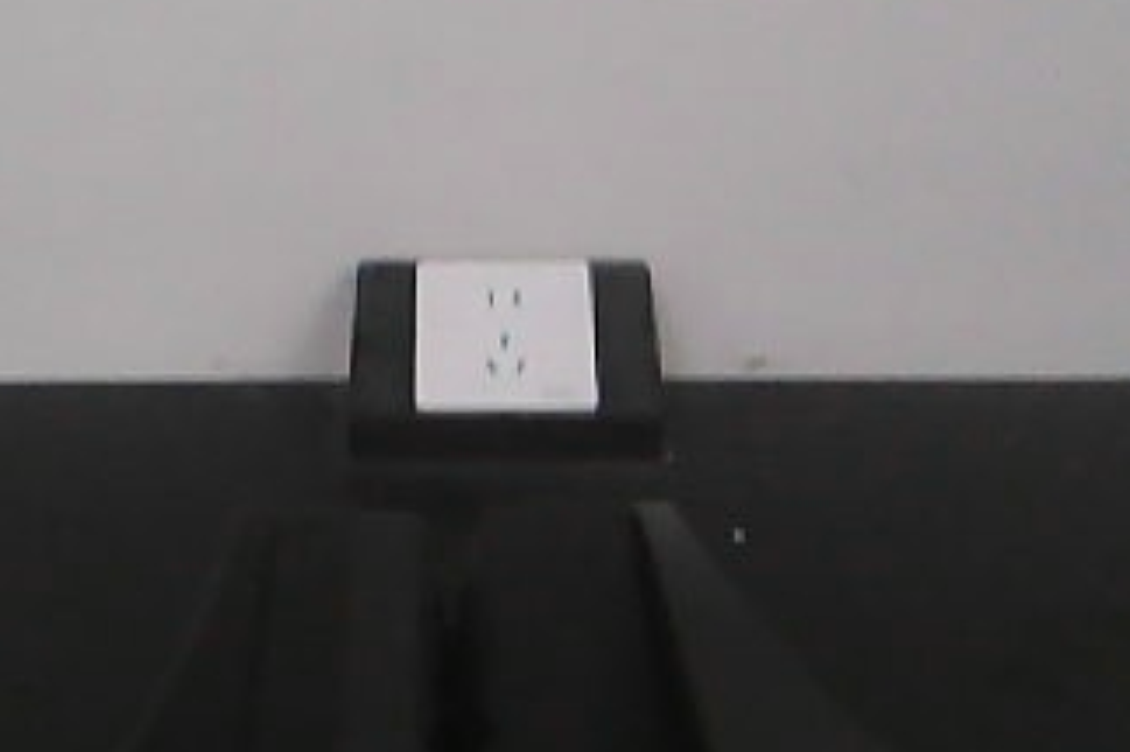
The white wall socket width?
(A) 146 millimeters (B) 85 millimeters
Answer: (B) 85 millimeters
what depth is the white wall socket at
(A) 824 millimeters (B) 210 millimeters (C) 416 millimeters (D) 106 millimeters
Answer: (A) 824 millimeters
